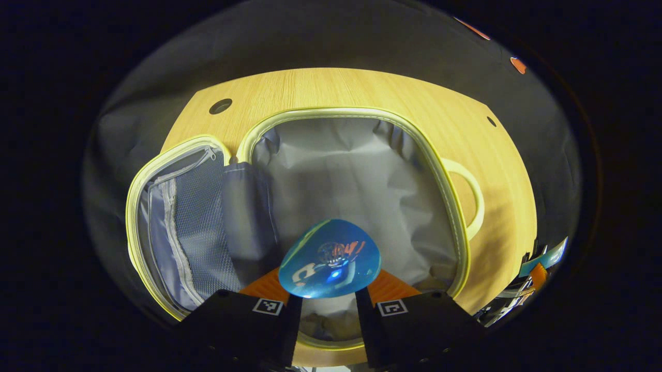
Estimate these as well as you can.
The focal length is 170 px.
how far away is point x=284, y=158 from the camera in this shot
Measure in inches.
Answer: 8.5 in
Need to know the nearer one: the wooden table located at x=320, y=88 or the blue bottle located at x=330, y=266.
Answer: The blue bottle
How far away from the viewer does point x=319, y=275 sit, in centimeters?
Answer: 8.0 cm
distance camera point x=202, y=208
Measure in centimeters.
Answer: 16.3 cm
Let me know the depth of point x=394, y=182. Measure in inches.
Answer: 8.6 in
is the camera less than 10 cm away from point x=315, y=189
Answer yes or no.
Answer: No
